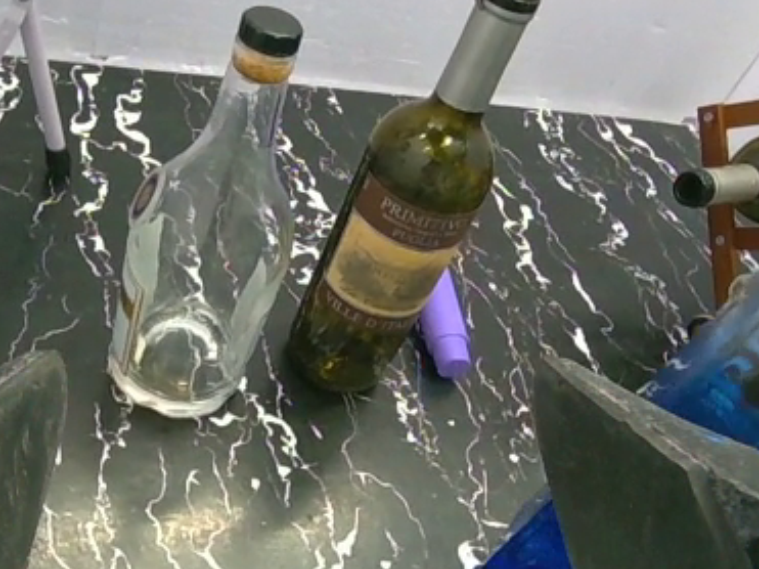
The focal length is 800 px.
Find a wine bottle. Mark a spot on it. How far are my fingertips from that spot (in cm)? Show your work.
Where the fingertips would meet: at (298, 374), depth ≈ 14.9 cm
Wine bottle: at (420, 183), depth ≈ 42.8 cm
Forward = object depth - fingertip depth = 42.8 - 14.9 = 27.9 cm
Right of the fingertips ≈ 6.2 cm
Down from the fingertips ≈ -6.8 cm
Total distance = sqrt(forward^2 + right^2 + down^2) = sqrt(27.9^2 + 6.2^2 + (-6.8)^2) = 29.4 cm
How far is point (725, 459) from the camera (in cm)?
9.4
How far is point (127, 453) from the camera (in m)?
0.475
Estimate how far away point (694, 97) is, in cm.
102.0
